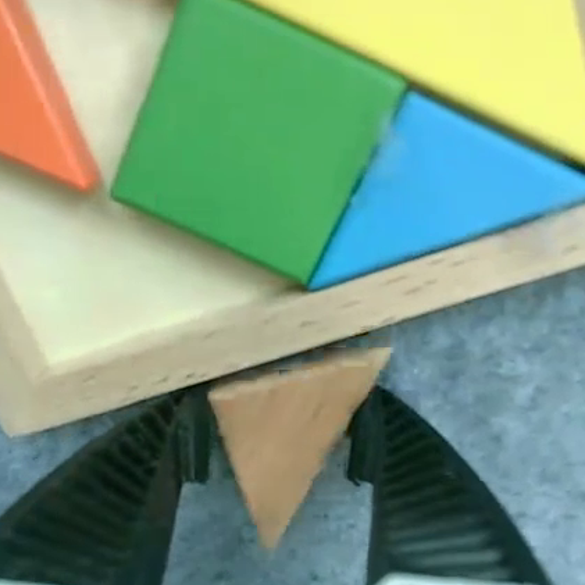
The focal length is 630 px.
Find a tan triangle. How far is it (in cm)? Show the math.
Pixel: (292, 396)
Edge pixels: (219, 383), (331, 450)
Apparent size = √((331 - 219)² + (450 - 383)²) = 131 px
Actual size ≈ 2.4 cm
Depth = focal length · actual size / apparent size = 630 · 2.4 / 131 = 11.5 cm
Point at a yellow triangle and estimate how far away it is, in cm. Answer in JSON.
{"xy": [417, 17], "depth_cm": 9.2}
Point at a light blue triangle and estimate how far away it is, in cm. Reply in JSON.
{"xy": [443, 192], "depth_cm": 9.9}
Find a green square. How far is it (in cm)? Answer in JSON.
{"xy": [256, 135], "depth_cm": 9.8}
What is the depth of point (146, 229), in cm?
11.1
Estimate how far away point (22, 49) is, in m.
0.10
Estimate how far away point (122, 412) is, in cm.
12.6
